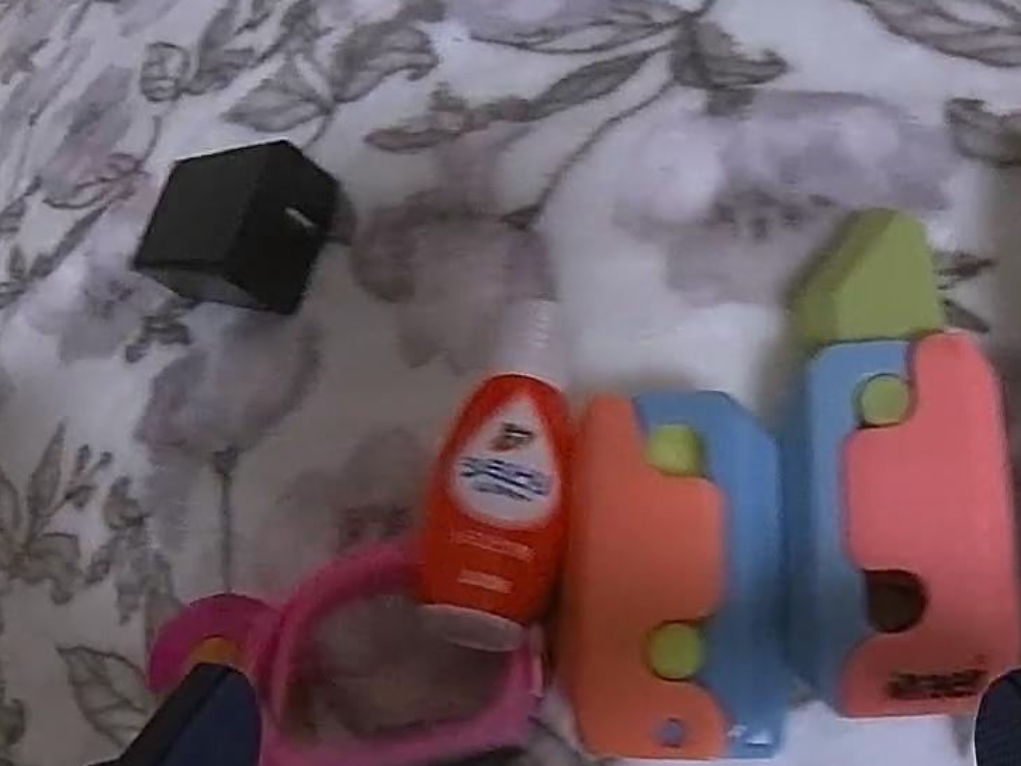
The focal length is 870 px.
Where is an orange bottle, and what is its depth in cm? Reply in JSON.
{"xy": [497, 482], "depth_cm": 16.4}
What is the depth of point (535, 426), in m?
0.170
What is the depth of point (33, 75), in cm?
34.8
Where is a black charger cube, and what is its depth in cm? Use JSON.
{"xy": [239, 229], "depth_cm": 20.6}
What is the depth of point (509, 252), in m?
0.212
